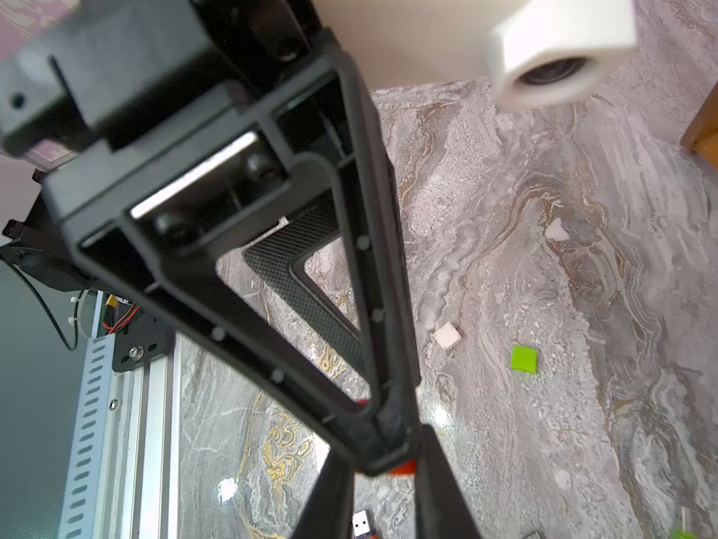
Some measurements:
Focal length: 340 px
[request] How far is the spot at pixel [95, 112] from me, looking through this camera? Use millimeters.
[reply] roughly 64 mm
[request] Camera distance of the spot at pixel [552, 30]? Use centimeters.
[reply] roughly 7.9 cm
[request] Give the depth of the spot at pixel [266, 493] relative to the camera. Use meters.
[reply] roughly 0.300 m
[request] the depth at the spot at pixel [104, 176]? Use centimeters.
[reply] roughly 6.8 cm
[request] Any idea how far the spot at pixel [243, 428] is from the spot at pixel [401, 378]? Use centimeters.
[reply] roughly 29.2 cm
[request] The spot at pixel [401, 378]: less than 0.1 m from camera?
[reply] yes
